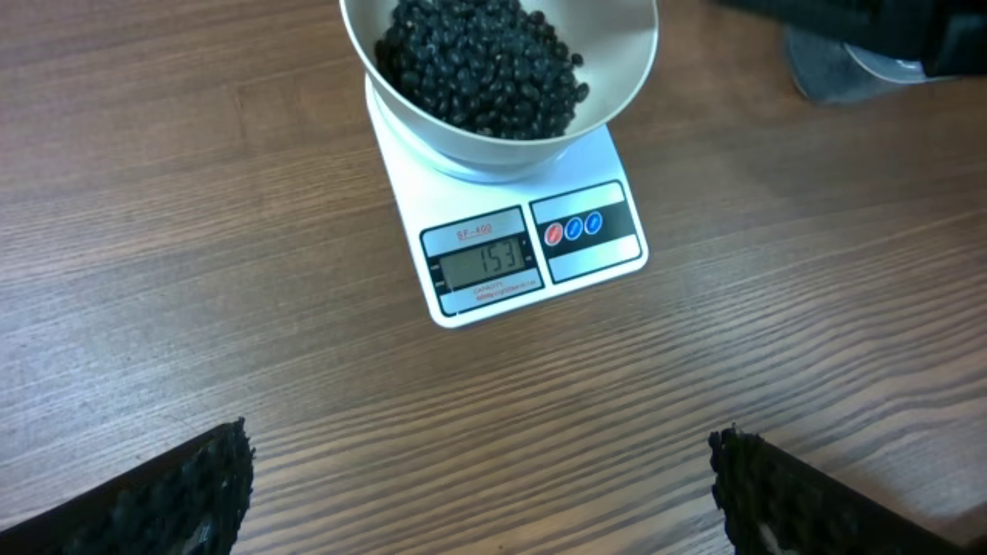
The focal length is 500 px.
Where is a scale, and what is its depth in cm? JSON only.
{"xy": [522, 239], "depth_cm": 31.8}
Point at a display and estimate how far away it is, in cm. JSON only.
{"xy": [471, 267], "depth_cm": 31.0}
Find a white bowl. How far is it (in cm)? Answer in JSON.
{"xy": [608, 30], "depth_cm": 30.4}
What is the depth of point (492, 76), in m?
0.285
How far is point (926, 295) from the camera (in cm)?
39.3
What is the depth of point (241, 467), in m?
0.093
